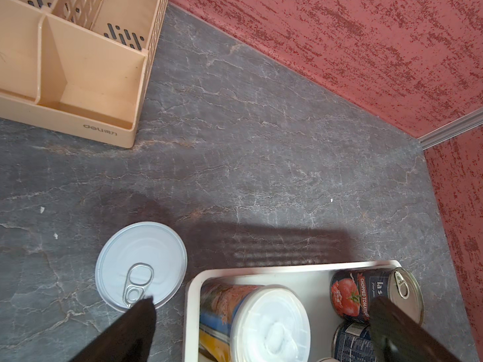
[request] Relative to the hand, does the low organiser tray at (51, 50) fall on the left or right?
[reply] left
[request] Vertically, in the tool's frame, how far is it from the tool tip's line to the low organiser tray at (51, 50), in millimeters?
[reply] up by 97
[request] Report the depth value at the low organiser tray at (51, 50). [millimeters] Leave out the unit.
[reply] 217
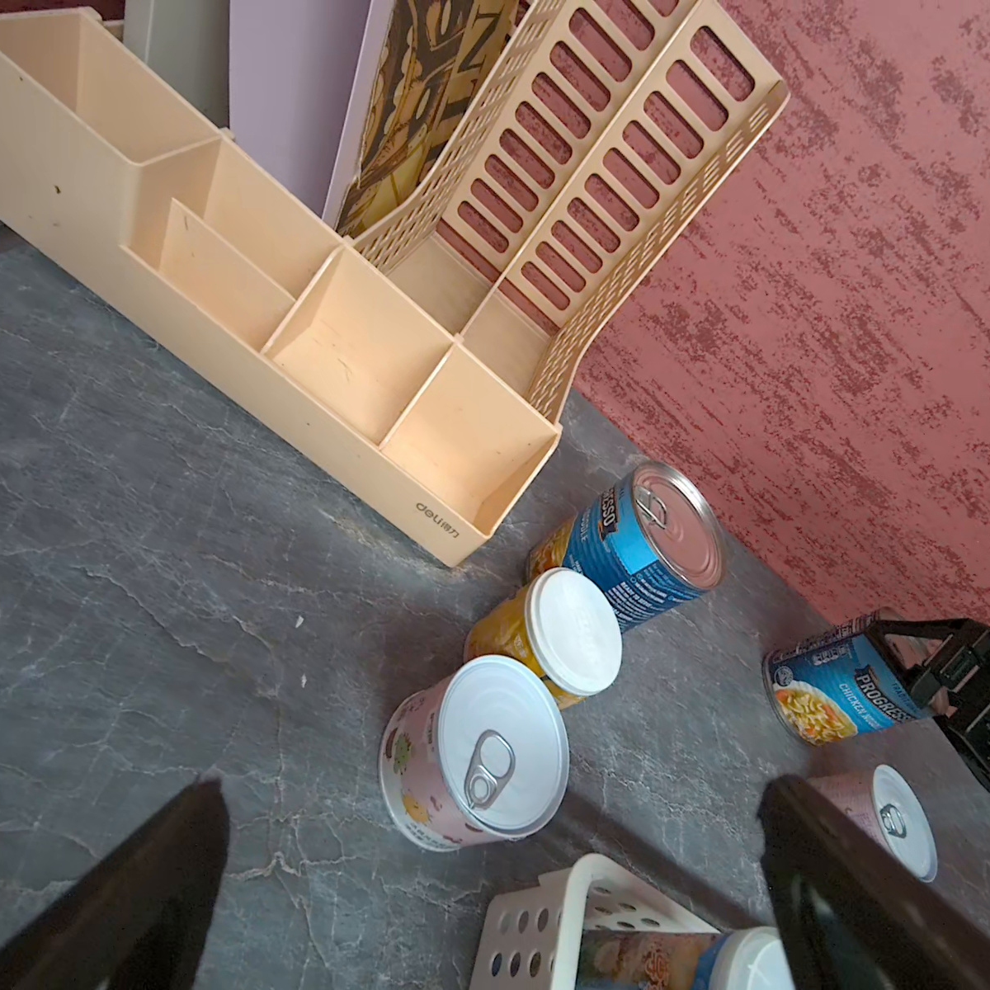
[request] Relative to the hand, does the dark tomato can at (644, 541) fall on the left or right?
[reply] right
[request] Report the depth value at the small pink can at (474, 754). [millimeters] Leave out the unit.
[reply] 250
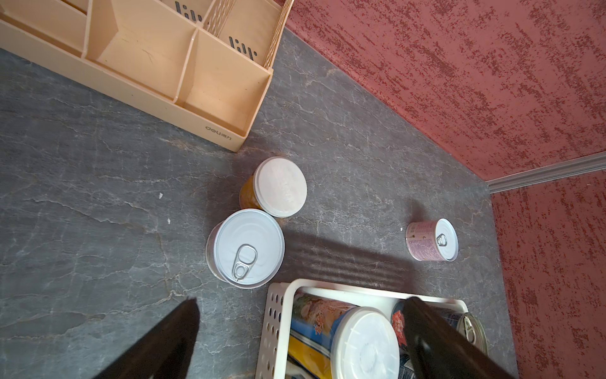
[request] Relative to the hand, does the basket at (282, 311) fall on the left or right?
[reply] left
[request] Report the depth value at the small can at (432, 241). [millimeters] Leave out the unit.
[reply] 397
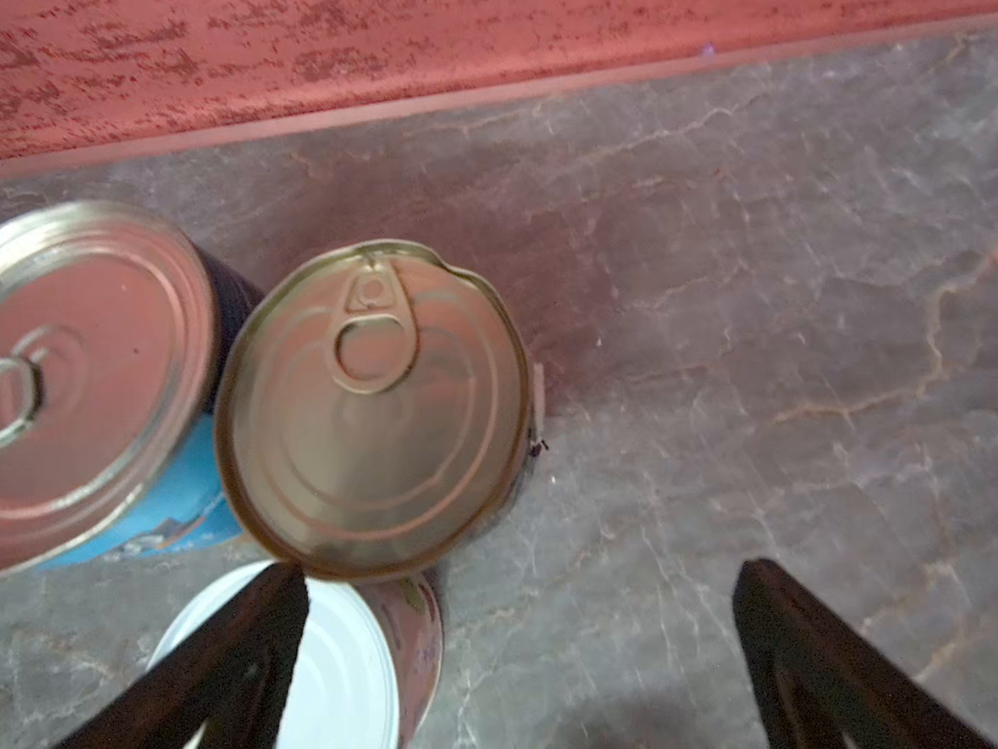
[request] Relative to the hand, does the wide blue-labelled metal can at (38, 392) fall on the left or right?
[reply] left
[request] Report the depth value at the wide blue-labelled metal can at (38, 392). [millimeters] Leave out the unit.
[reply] 112
